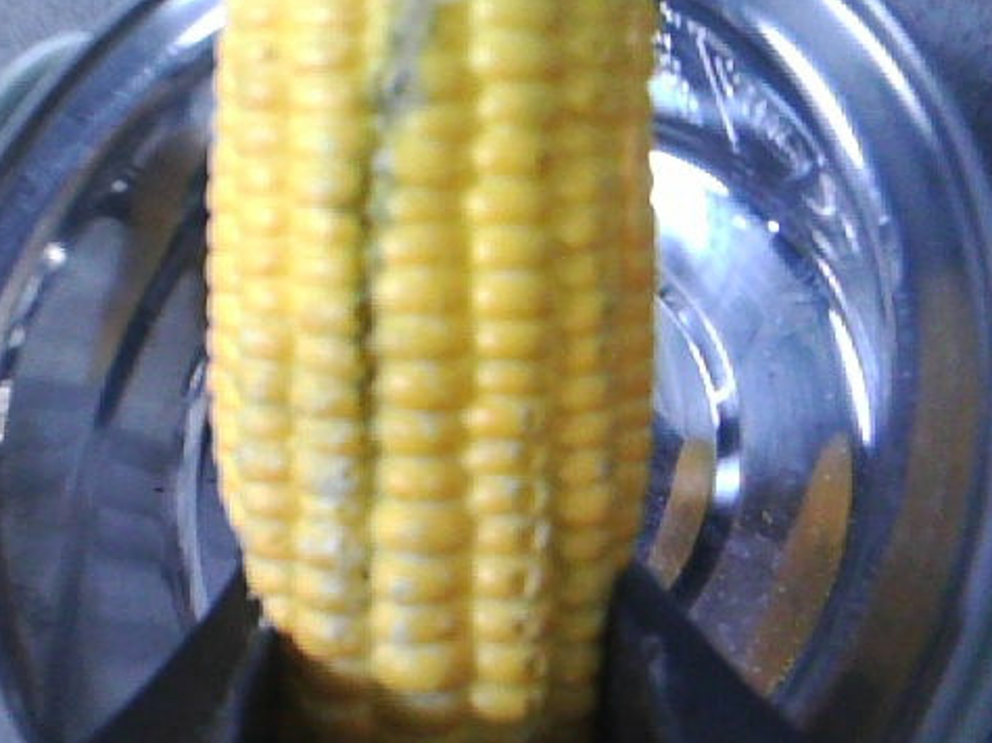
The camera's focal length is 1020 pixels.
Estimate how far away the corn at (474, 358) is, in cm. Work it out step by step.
Actual span ≈ 4.0 cm
Endpoints: (211, 358), (650, 358)
Span in pixels = 650 − 211 = 439 px
Depth = focal length × actual span / span in pixels = 1020 × 4.0 / 439 = 9.3 cm
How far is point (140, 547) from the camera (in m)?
0.27
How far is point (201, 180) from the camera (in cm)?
27.3
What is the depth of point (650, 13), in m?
0.09
